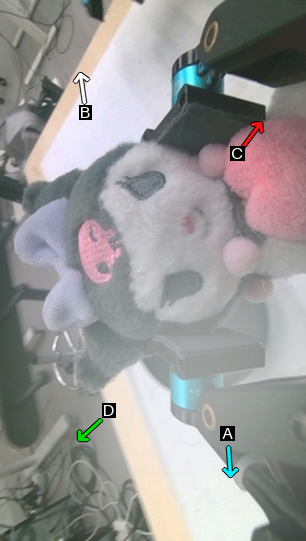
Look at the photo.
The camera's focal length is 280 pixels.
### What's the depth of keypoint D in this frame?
1341mm

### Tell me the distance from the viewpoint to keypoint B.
563mm

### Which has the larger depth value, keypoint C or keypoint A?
keypoint A

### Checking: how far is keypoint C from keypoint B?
635mm

